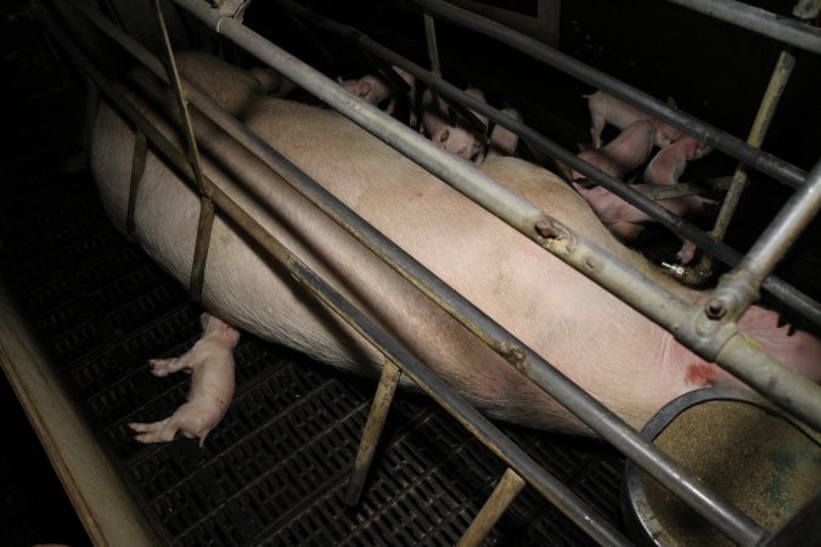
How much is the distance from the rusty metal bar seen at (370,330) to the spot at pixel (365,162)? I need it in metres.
Roughly 0.50 m in a straight line.
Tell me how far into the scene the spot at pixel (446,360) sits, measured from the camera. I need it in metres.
Estimated at 1.59 m.
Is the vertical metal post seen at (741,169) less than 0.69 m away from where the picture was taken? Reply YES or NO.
NO.
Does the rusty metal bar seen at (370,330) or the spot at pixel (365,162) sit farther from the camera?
The spot at pixel (365,162) sits farther back.
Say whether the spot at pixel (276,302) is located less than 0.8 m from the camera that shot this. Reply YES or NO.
NO.
